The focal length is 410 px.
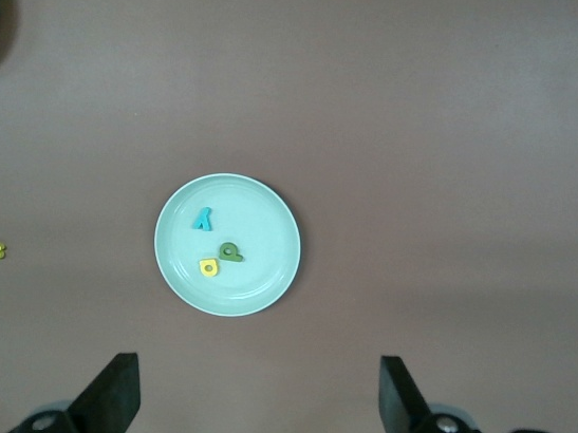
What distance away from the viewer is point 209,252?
57.5cm

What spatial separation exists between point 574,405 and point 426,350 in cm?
22.9

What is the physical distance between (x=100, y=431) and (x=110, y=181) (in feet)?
1.657

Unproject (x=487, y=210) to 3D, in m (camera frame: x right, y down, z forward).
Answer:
(0.265, -0.008, 0.541)

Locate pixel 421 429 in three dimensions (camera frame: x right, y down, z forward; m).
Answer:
(0.034, 0.055, 0.105)

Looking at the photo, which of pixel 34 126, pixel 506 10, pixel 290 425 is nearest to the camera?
pixel 506 10

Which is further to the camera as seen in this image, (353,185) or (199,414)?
(199,414)

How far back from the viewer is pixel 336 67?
52.1cm

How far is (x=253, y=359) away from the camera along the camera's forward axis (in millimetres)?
607

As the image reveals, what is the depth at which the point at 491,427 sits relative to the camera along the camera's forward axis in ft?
1.964

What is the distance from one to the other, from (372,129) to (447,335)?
30.9cm

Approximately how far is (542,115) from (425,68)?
16.2 cm

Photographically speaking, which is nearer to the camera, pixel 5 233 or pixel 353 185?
pixel 353 185

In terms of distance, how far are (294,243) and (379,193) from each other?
13.2 cm

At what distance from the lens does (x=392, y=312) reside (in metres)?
0.577

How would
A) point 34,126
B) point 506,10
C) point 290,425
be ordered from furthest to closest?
point 290,425
point 34,126
point 506,10

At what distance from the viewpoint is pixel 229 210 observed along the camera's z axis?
562 millimetres

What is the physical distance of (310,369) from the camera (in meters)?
0.603

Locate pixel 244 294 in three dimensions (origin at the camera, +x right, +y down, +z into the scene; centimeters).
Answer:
(-6.3, 11.0, 58.0)

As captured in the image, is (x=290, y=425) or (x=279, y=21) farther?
(x=290, y=425)

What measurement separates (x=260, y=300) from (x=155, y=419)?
273mm

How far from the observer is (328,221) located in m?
0.560

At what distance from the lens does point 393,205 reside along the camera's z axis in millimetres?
549
